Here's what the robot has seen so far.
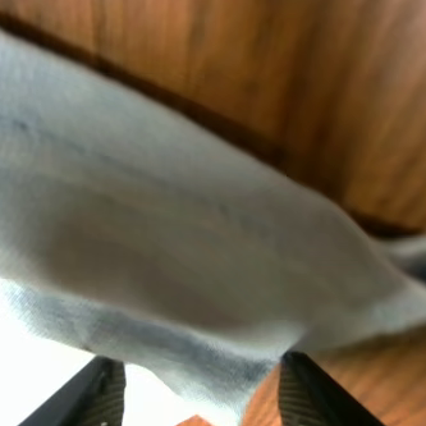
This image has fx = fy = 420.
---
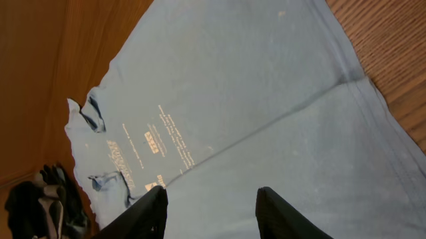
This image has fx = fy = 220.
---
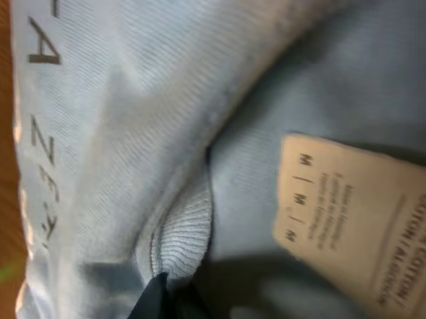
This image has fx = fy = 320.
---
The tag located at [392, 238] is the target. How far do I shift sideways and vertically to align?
4.0 cm to the right and 3.8 cm up should do it.
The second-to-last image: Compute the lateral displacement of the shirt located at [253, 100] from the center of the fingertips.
For the shirt located at [253, 100]: 4.8 cm to the right.
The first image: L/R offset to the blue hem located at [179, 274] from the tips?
0.3 cm to the left.
